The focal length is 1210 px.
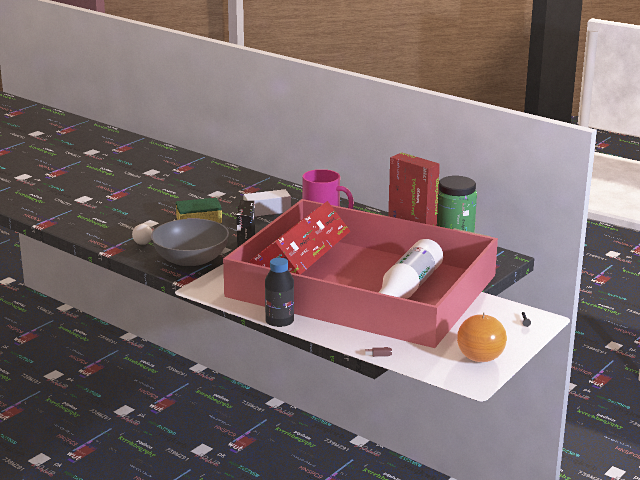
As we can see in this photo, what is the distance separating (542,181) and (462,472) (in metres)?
0.785

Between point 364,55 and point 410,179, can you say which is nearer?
point 410,179

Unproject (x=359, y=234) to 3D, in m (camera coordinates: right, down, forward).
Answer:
(0.076, -0.011, 2.316)

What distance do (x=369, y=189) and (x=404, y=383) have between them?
48.0 cm

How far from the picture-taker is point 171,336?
336.8cm

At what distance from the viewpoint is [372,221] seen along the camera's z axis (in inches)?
90.22

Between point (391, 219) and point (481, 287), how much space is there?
228 mm

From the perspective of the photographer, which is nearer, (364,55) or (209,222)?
(209,222)

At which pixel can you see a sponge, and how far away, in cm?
[199,209], 240.4 cm

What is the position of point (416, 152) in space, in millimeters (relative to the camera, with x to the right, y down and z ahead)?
(208, -189, 2608)

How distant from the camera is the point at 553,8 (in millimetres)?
4117

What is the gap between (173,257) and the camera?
2210mm

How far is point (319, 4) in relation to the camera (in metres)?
4.799

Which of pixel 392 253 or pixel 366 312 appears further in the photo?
pixel 392 253

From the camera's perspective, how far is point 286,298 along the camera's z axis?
79.65 inches

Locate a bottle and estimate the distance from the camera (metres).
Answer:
[279, 294], 2.016 metres

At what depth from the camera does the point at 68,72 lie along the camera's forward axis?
128.79 inches

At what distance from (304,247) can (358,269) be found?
0.450 feet

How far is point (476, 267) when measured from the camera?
2.104 meters
